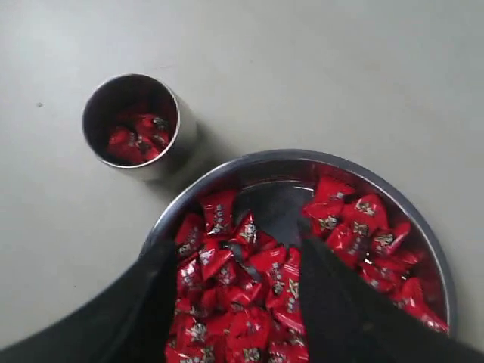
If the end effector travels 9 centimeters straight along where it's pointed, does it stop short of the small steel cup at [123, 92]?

yes

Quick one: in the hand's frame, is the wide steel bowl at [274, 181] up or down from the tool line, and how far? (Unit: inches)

down by 1.8 inches

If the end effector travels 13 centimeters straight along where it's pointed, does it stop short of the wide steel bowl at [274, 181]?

yes

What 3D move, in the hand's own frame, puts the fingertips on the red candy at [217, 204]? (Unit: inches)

left by 0.6 inches, down by 2.4 inches and forward by 6.5 inches

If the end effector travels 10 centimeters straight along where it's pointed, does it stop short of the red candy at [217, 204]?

yes

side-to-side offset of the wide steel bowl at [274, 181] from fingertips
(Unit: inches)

right by 1.2 inches

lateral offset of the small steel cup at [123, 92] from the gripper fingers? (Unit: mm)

left by 82 millimeters

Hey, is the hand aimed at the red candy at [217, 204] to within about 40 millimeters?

no

